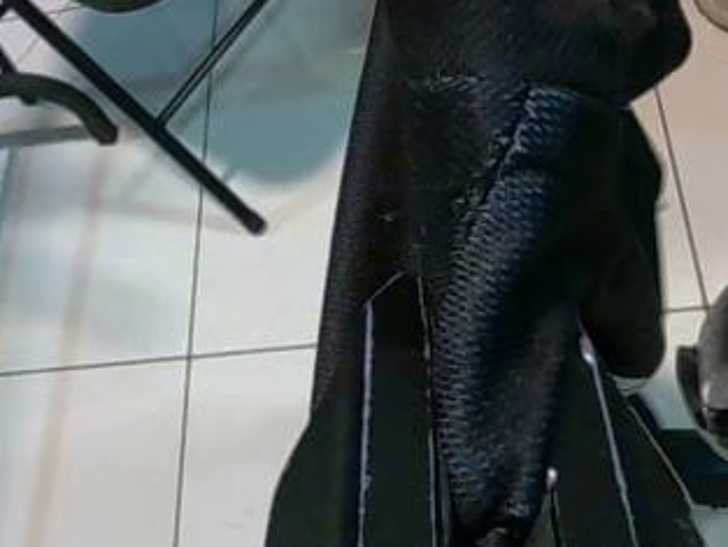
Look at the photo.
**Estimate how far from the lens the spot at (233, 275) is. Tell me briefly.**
Depth: 103 centimeters.

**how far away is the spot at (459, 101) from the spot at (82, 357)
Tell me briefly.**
100 centimeters or so.

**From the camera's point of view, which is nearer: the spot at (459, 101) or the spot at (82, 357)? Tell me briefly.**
Looks like the spot at (459, 101).

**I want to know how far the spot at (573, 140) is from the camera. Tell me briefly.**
Maybe 8 centimeters.

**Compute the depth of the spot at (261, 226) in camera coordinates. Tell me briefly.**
Roughly 105 centimeters from the viewpoint.

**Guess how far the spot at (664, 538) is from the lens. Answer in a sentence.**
The depth is 7 centimeters.

